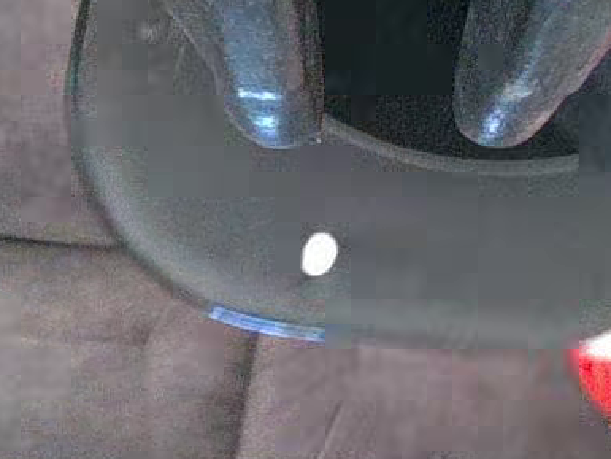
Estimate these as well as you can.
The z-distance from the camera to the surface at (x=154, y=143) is 13 inches.
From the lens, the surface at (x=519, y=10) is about 3 inches away.
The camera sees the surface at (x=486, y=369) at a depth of 35 inches.
